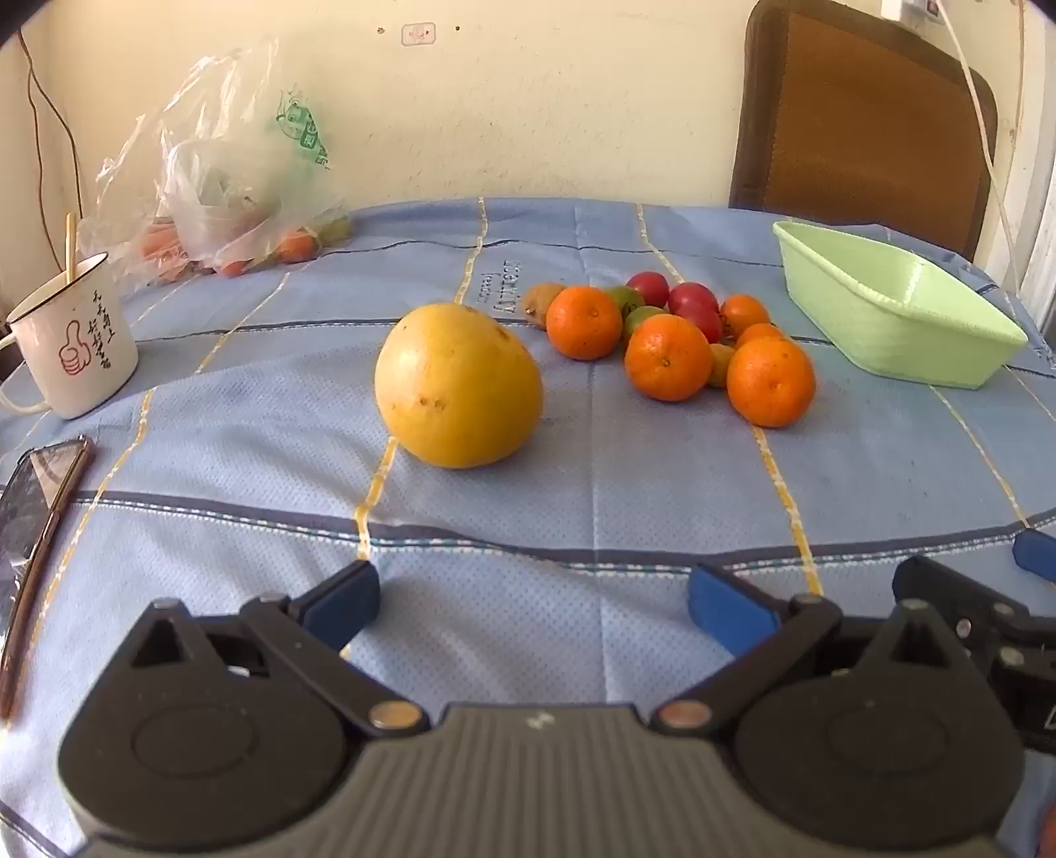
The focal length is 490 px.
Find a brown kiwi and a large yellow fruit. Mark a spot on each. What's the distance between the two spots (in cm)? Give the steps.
Brown kiwi: at (540, 296), depth ≈ 25.5 cm
Large yellow fruit: at (456, 385), depth ≈ 15.4 cm
Offset across the image ≈ 6.8 cm
Depth offset = 25.5 - 15.4 = 10.1 cm
Distance = √(offset across the image² + depth offset²) = √(6.8² + 10.1²) = 12.2 cm
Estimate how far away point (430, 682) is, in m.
0.13
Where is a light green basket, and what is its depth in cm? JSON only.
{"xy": [899, 317], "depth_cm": 20.5}
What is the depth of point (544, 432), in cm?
20.2
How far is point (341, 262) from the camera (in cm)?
36.9
